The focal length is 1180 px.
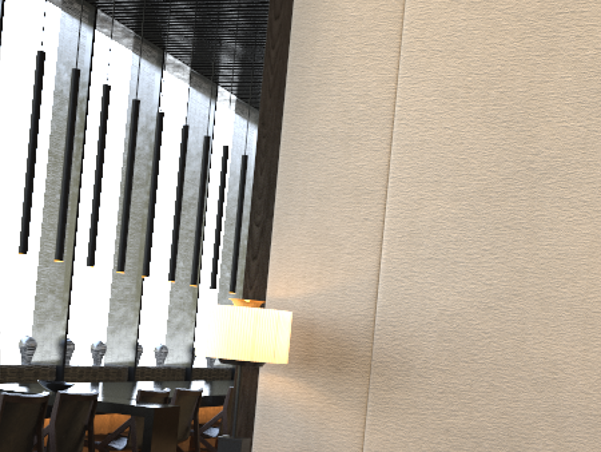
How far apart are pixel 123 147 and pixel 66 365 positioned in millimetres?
2549

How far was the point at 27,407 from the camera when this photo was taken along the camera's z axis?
570cm

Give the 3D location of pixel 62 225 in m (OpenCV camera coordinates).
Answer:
(-1.56, -0.01, 7.65)

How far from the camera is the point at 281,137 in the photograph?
512 centimetres

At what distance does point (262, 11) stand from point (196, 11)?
0.60 metres

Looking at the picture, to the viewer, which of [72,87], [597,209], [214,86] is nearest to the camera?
[597,209]

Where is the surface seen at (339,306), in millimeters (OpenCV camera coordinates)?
(162, 337, 4951)

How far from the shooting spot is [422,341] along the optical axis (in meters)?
4.84

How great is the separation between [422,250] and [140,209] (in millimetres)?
7122

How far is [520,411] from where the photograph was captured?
4.69m

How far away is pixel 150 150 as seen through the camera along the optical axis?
11.8 m

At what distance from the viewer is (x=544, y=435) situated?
4.66 meters

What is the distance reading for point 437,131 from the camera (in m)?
4.92

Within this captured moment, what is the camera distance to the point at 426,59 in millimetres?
4973

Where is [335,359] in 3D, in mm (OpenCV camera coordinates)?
(147, 553, 4932)

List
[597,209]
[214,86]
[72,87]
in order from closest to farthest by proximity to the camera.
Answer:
[597,209] → [72,87] → [214,86]

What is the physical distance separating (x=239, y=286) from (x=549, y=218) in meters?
9.96

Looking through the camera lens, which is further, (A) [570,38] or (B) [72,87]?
(B) [72,87]

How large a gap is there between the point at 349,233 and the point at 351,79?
64cm

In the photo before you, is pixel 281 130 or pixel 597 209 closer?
pixel 597 209

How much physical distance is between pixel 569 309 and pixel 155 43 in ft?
25.0

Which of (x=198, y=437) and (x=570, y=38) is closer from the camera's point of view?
(x=570, y=38)

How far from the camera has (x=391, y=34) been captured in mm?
5028
